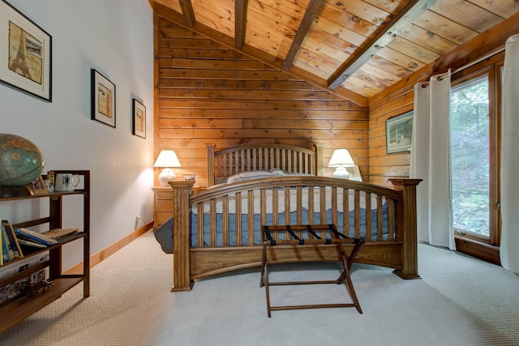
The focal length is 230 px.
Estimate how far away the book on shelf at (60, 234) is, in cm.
142.6
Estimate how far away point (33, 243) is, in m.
1.197
